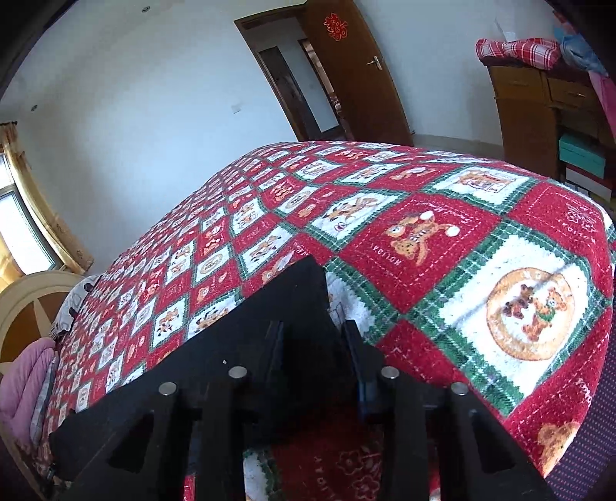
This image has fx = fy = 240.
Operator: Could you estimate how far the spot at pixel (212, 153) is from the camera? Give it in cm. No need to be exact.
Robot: The spot at pixel (212, 153) sits about 204 cm away.
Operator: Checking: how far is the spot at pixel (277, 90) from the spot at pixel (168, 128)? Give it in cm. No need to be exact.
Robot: That's roughly 118 cm.
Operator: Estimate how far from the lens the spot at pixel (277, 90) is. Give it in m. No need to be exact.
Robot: Its depth is about 1.97 m.
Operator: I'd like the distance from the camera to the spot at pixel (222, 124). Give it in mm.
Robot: It's 1943 mm away.
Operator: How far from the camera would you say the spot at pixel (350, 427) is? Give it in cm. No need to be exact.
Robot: Roughly 9 cm.
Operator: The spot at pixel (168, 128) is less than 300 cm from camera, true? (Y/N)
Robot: Y
